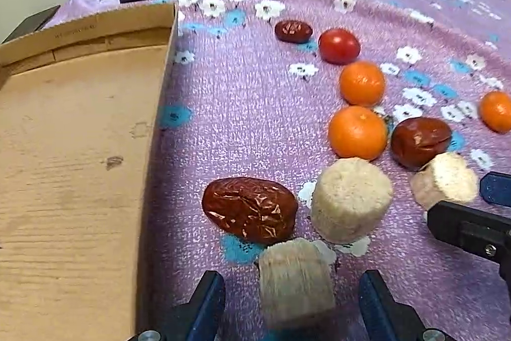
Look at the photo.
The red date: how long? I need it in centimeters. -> About 4.3 cm, I think.
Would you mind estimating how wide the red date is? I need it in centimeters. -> Around 2.8 cm across.
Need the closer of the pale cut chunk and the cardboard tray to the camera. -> the pale cut chunk
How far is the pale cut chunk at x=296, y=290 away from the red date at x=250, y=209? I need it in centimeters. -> Best guess: 4.0 cm.
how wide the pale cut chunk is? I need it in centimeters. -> I'd put it at 2.8 cm.
